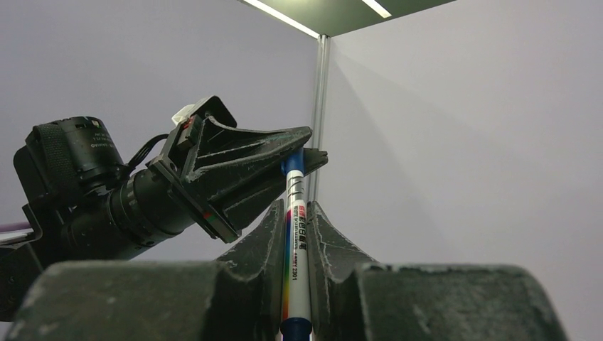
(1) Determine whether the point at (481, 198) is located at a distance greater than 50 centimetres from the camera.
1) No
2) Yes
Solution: 2
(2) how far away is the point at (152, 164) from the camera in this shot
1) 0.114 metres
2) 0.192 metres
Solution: 2
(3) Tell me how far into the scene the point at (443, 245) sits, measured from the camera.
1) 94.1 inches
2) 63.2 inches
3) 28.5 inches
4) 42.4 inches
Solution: 3
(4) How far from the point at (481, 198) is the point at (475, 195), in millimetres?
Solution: 14 millimetres
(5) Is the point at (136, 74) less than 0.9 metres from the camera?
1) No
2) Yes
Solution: 2
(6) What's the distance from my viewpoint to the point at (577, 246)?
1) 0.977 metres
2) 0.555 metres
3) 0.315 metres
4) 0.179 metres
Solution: 2
